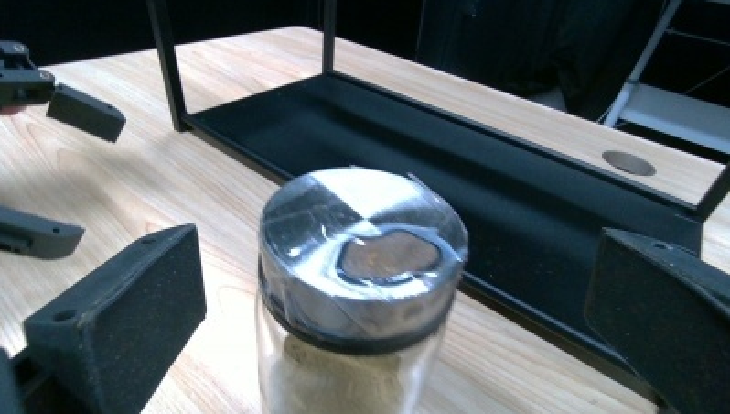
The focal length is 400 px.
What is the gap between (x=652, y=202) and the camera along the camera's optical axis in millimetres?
210

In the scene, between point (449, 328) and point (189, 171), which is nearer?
point (449, 328)

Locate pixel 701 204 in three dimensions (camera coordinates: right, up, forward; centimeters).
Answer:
(16.5, 0.1, 19.6)

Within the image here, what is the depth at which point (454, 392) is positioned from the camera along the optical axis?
0.12 metres

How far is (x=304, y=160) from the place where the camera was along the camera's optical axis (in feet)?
0.67

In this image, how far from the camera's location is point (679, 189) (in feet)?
0.80

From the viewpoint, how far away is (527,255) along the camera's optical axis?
16.5cm

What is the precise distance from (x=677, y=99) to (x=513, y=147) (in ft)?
3.88

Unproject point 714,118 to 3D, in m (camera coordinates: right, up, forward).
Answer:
(0.928, 0.236, 1.069)

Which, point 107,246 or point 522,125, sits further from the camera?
point 522,125

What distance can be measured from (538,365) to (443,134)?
149 millimetres

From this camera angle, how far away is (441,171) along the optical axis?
0.21m

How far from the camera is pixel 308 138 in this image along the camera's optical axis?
22.4 centimetres

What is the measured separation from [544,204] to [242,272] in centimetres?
14.5

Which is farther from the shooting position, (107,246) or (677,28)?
(677,28)

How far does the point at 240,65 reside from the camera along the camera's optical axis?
331 mm

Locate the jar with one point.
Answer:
(359, 294)

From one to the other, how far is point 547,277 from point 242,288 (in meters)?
0.12
